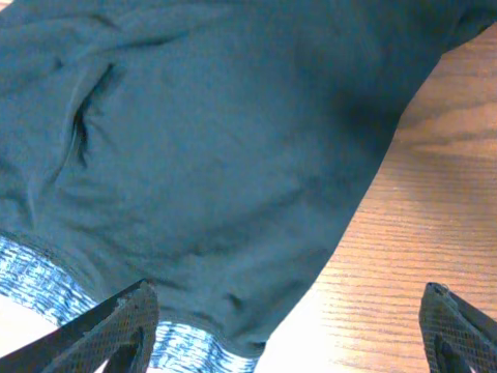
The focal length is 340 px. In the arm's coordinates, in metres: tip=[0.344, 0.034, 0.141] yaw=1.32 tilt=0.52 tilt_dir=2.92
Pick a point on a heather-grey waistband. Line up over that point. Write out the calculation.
Heather-grey waistband: pixel (4, 267)
Going straight down, the gripper lands at: (294, 252)
Offset right in the image ≈ -0.218 m
Offset up in the image ≈ -0.014 m
Image right, in the arm's axes = (cos(yaw), sin(yaw)) = (cos(1.32), sin(1.32)) = (0.248, 0.969)
Image up, in the arm's axes = (-sin(yaw), cos(yaw)) = (-0.969, 0.248)
Move = offset right × image right + offset up × image up = -0.218 × (0.248, 0.969) + (-0.014) × (-0.969, 0.248) = (-0.040, -0.215) m
New position = tip + move = (0.344, 0.034) + (-0.040, -0.215) = (0.304, -0.181) m
Distance to move = √((-0.040)² + (-0.215)²) = 0.219 m
Lined up already (within 0.02 m)? 0.219 ≥ 0.02, so no
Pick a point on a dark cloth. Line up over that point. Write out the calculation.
Dark cloth: pixel (179, 123)
Going straight down, the gripper lands at: (294, 252)
Offset right in the image ≈ -0.087 m
Offset up in the image ≈ 0.095 m
Image right, in the arm's axes = (cos(yaw), sin(yaw)) = (cos(1.32), sin(1.32)) = (0.248, 0.969)
Image up, in the arm's axes = (-sin(yaw), cos(yaw)) = (-0.969, 0.248)
Move = offset right × image right + offset up × image up = -0.087 × (0.248, 0.969) + 0.095 × (-0.969, 0.248) = (-0.114, -0.061) m
New position = tip + move = (0.344, 0.034) + (-0.114, -0.061) = (0.230, -0.027) m
Distance to move = √((-0.114)² + (-0.061)²) = 0.129 m
Lined up already (within 0.02 m)? 0.129 ≥ 0.02, so no
